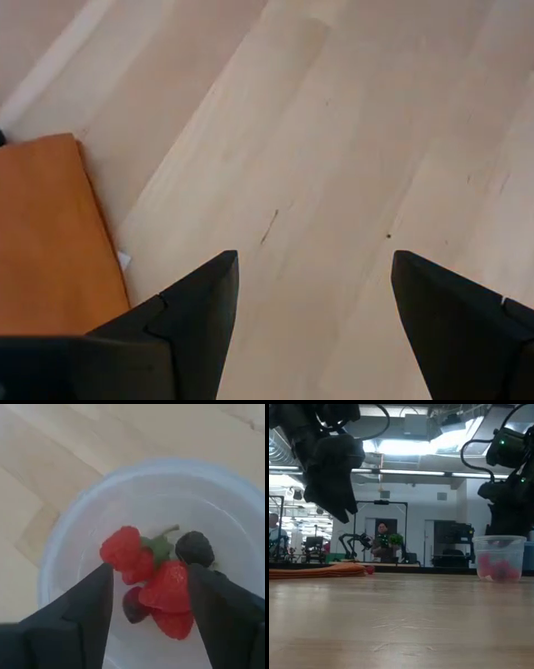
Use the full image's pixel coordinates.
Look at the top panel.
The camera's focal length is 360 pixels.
Right now, the orange-brown block @ column 4, row 239 is 16.8 cm from the gripper tips.
